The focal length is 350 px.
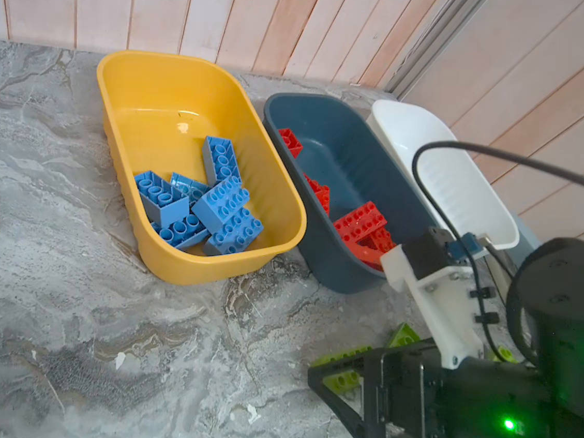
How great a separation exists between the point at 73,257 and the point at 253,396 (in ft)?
0.634

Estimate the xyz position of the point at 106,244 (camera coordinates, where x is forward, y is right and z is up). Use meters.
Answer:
(0.291, -0.170, -0.021)

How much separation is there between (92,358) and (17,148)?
0.690 feet

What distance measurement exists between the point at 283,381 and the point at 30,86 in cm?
39.3

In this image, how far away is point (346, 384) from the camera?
30.6 centimetres

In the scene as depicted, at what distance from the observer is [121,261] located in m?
0.290

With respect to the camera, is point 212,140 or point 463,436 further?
point 212,140

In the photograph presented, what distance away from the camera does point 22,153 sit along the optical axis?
11.70 inches

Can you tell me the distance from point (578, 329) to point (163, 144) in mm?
367

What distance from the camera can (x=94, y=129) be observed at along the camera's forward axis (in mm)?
358

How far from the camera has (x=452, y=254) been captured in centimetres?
27.8

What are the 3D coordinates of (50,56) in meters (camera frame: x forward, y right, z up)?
(0.384, -0.287, 0.183)

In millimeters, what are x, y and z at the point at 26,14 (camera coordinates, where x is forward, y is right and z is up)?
(389, -322, 235)

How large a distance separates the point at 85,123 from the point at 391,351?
0.363 meters

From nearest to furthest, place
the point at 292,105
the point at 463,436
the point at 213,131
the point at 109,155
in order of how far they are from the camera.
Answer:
the point at 463,436 → the point at 109,155 → the point at 213,131 → the point at 292,105

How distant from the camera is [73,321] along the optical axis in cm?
24.1

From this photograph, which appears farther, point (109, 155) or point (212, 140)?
point (212, 140)

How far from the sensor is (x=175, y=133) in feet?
1.352

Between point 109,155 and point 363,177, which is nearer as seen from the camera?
point 109,155

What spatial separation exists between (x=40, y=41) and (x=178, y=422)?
468 mm

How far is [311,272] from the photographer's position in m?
0.397

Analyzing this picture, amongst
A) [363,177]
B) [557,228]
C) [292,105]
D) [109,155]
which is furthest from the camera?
[557,228]

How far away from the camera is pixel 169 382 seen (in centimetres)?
25.6
